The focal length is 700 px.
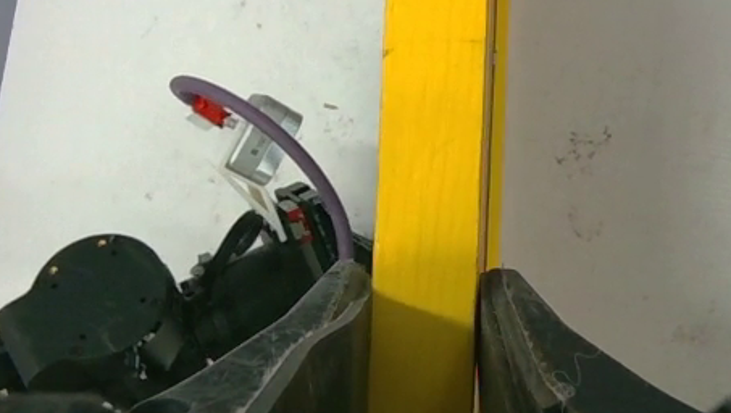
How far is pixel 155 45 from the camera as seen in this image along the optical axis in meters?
0.617

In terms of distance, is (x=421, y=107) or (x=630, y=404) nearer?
(x=630, y=404)

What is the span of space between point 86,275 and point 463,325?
235mm

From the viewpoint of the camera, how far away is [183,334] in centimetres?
34.2

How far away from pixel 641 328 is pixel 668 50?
6.55 inches

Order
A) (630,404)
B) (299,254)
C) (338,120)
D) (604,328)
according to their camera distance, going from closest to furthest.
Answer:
(630,404) → (299,254) → (604,328) → (338,120)

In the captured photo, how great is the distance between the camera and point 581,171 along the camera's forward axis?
0.423 metres

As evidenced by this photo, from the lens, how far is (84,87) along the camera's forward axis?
0.662 metres

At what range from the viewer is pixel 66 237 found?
2.192 ft

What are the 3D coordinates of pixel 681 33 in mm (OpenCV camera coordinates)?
(188, -103, 396)

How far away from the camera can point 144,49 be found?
0.625 metres

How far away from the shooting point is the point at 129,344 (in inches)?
11.83

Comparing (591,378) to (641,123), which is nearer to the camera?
(591,378)

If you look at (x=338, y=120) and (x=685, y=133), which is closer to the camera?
(x=685, y=133)

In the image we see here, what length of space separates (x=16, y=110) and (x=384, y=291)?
2.270 ft

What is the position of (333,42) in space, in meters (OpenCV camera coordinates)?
(-0.023, -0.122, 0.524)

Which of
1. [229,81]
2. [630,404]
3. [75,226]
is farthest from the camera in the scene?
[75,226]

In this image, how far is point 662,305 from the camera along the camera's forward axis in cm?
39.8

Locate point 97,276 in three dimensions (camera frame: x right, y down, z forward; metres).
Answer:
(-0.113, 0.030, 0.311)

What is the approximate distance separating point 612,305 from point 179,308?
0.812 ft

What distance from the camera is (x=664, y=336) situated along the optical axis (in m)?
0.397
